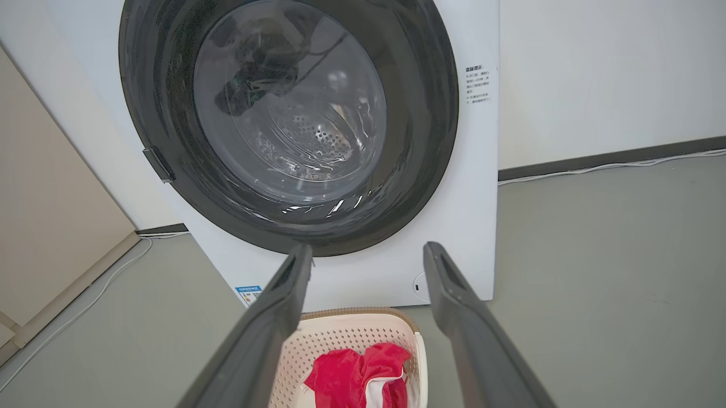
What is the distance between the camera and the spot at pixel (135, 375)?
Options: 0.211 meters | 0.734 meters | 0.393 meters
0.734 meters
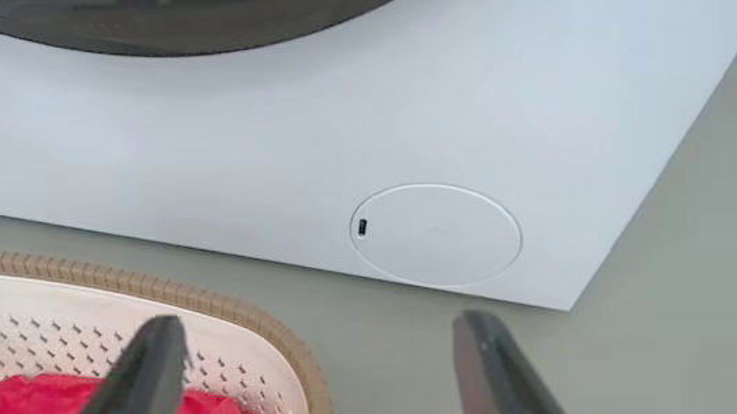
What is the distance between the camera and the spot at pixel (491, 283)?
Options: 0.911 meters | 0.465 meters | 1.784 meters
0.465 meters
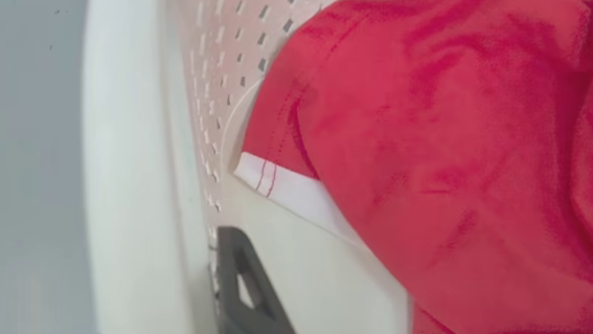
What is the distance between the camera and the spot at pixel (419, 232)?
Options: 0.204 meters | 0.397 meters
0.204 meters
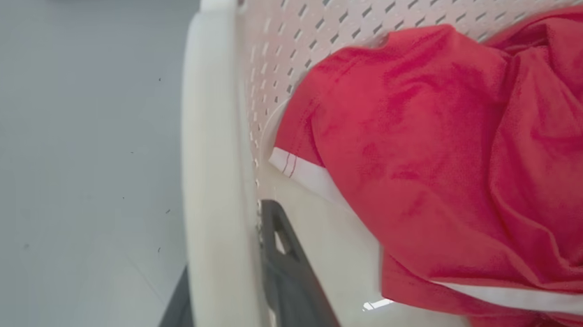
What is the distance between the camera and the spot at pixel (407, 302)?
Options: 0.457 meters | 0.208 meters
0.208 meters
